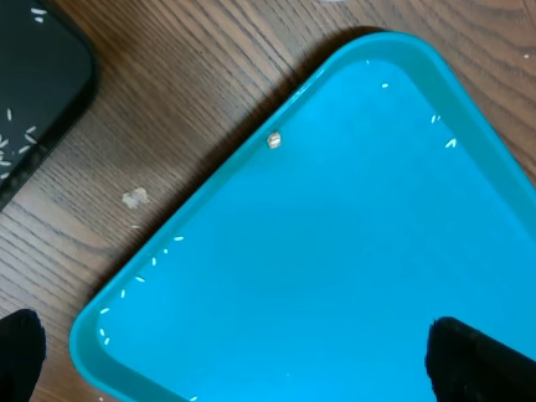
The sideways correction needed to align the end effector with the teal tray near (369, 230) is 92 millimeters right.
Along the gripper's pointing direction, the black tray near (44, 82) lies ahead of the fingertips by 144 millimeters.
Counting only the direction the gripper points, the teal tray near (369, 230) is ahead of the jaw tips by 168 millimeters.
To center on the black tray near (44, 82), the arm must translate left.
